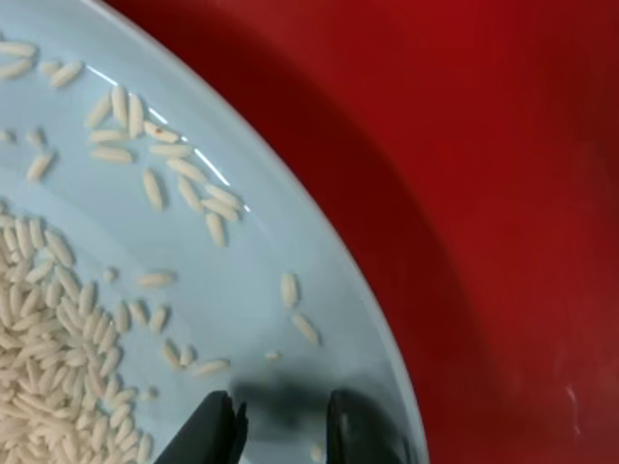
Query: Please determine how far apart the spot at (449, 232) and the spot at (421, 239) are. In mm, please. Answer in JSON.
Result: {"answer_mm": 5}
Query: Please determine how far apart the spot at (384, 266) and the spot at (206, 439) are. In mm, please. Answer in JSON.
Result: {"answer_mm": 39}
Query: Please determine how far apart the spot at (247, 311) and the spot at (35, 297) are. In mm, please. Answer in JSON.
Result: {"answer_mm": 37}
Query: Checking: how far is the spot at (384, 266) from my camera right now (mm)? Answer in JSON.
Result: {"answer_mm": 91}
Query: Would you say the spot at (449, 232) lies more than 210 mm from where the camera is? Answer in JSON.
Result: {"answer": false}
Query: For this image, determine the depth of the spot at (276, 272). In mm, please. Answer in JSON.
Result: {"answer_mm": 86}
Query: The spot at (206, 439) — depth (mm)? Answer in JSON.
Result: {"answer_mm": 76}
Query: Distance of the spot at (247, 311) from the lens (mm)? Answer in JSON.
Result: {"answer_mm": 89}
